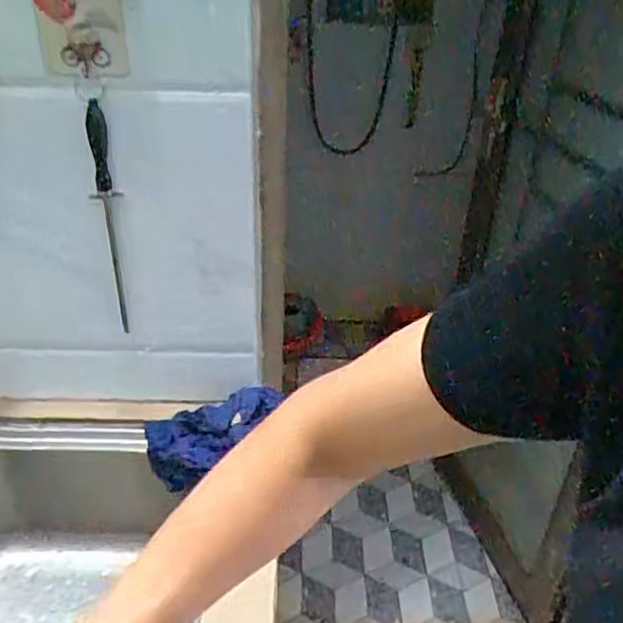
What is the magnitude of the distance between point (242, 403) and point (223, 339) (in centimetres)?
9.0

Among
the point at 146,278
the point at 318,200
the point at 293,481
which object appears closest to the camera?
the point at 293,481

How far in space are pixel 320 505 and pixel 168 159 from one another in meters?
0.504

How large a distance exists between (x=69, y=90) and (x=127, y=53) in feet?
0.292

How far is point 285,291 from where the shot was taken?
2.426ft

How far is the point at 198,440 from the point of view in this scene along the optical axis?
73.0 cm

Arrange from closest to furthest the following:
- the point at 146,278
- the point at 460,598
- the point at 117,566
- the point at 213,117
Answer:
the point at 213,117, the point at 146,278, the point at 117,566, the point at 460,598

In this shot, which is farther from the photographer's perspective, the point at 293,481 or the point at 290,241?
the point at 290,241

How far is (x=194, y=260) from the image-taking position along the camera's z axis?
0.745 m

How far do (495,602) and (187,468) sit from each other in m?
1.055

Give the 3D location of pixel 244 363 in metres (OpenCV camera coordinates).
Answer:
(-0.086, 0.067, 0.836)

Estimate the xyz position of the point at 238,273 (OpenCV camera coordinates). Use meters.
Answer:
(-0.084, -0.043, 0.744)

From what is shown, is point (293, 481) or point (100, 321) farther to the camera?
point (100, 321)

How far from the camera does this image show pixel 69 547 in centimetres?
82.1

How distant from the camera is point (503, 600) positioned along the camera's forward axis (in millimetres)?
1495

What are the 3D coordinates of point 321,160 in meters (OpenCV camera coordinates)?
(0.008, -0.124, 0.536)

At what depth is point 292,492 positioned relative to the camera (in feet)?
1.294

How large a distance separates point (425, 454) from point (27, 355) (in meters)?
0.569

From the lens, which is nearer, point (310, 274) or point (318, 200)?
point (318, 200)

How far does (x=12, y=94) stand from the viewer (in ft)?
2.084

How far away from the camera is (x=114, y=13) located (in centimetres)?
55.8

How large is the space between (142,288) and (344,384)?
0.416 metres

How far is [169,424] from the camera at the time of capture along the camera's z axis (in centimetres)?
74.5
